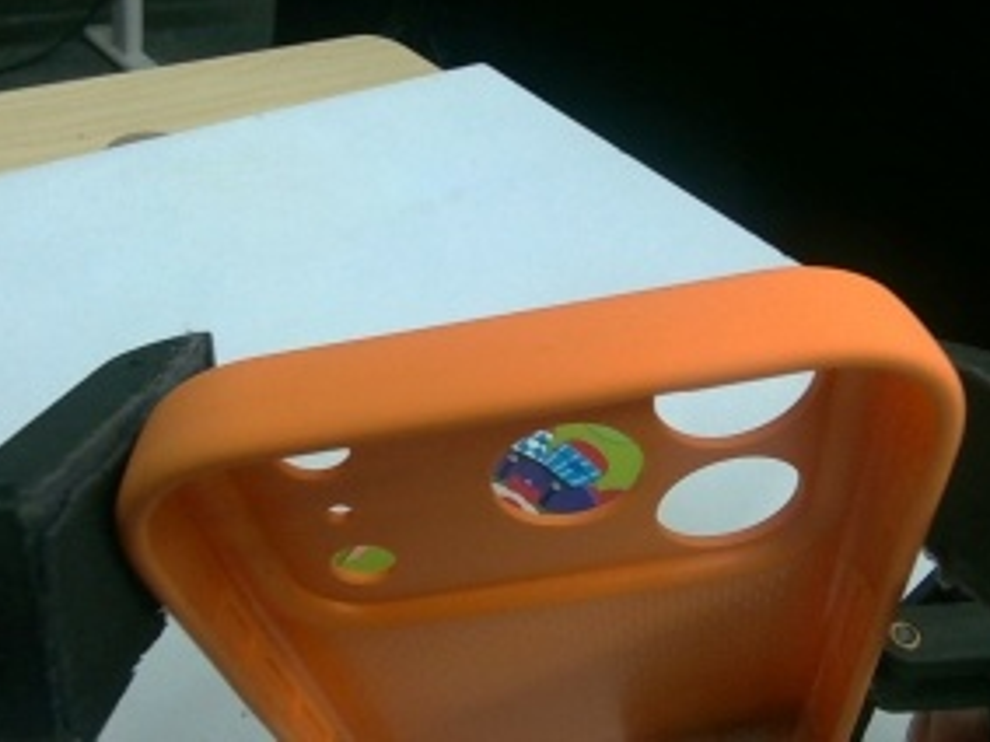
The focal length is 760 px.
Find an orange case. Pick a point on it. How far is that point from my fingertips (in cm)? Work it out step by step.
Where the fingertips would meet: pixel (554, 372), depth ≈ 11.4 cm
Orange case: pixel (404, 610), depth ≈ 9.3 cm
Forward = object depth - fingertip depth = 9.3 - 11.4 = -2.1 cm
Right of the fingertips ≈ -2.0 cm
Down from the fingertips ≈ 2.8 cm
Straight-line distance = sqrt(forward^2 + right^2 + down^2) = sqrt((-2.1)^2 + (-2.0)^2 + 2.8^2) = 4.0 cm
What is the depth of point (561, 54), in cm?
117.6
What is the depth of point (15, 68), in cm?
158.2
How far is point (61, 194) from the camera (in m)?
0.322
